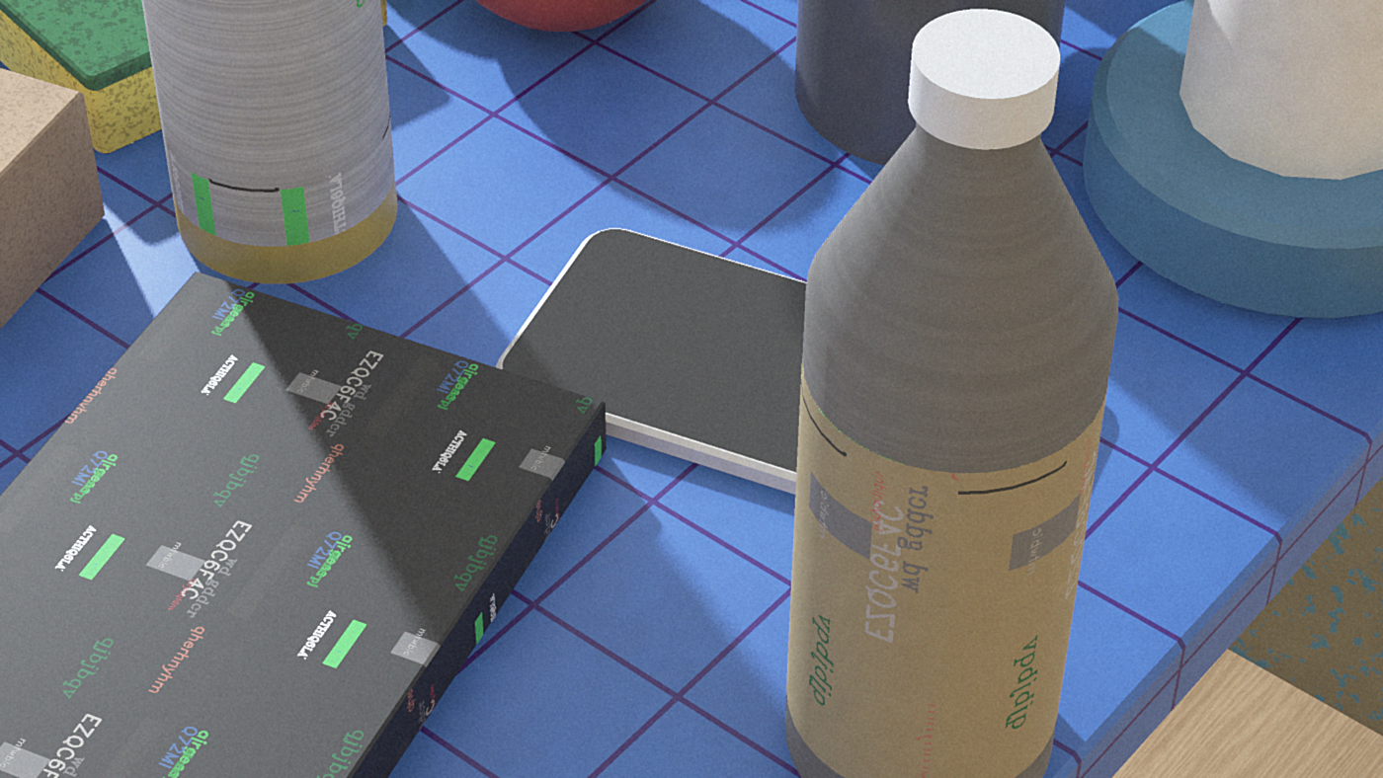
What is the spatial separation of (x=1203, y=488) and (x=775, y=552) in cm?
12.3

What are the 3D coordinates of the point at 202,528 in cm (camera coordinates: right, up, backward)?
(-13.0, -3.7, -74.2)

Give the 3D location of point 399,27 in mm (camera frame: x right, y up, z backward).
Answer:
(-97, 121, -935)

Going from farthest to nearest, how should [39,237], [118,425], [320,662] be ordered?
[39,237] → [118,425] → [320,662]

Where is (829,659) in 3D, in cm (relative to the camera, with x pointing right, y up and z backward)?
(3.3, -6.4, -66.7)

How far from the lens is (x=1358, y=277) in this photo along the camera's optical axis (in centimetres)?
81.9

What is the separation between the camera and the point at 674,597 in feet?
2.469

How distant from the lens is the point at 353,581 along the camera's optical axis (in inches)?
28.70

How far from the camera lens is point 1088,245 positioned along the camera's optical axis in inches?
23.69

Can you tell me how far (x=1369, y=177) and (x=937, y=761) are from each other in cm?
25.8

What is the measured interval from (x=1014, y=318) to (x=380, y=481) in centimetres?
23.0

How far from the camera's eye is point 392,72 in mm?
918

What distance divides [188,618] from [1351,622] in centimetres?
125.9

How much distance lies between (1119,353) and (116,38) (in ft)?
1.069

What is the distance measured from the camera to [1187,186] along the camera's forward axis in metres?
0.824

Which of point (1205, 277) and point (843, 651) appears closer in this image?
point (843, 651)

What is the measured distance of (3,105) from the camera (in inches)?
32.48

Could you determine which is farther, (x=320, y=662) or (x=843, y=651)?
(x=320, y=662)

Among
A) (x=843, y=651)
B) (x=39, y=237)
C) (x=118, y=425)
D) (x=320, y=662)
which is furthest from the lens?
(x=39, y=237)

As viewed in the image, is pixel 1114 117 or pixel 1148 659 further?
pixel 1114 117

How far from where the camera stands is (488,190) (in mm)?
875

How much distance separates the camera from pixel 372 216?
0.845 m

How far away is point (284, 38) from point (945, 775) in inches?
10.97
